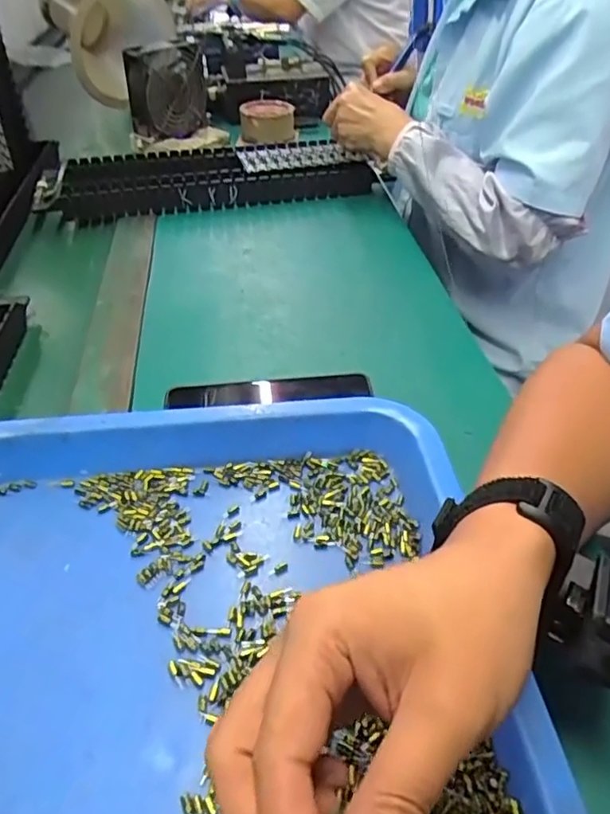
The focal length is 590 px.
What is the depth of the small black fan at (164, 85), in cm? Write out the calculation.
Opposite edges: (170, 42), (169, 138)
True span ≈ 14.1 cm
Span in the image = sqrt((170 - 169)^2 + (138 - 42)^2) = 96 px
Distance from the camera = focal length * true span / span in the image = 590 * 14.1 / 96 = 86.7 cm
